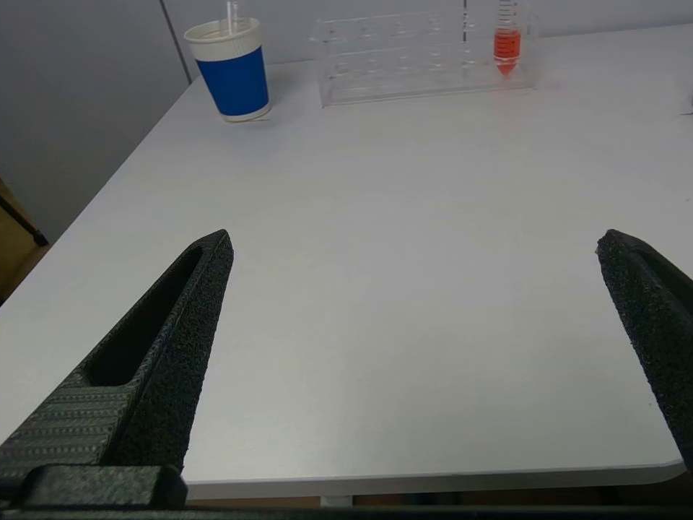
Question: How much distance separates the camera from the spot at pixel 559,45 in centimetres?
Answer: 59.7 cm.

Question: Determine the additional camera distance of the spot at pixel 520,227 over the spot at pixel 328,444. Give it in centimetres.
Answer: 10.0 cm.

Question: Of the spot at pixel 348,360 and the spot at pixel 180,360, which one is farther from the camera?
Answer: The spot at pixel 348,360.

Question: Which of these is closer to the viewer: the spot at pixel 148,179 or the spot at pixel 301,357?
Answer: The spot at pixel 301,357.

Question: What is the distance between the spot at pixel 180,360 and the spot at pixel 348,360, measured point to point in centimetres?
Answer: 17.8 cm.

Question: Distance of the spot at pixel 328,444 relative to the spot at pixel 520,227 in centimetres?
Answer: 20.1 cm.

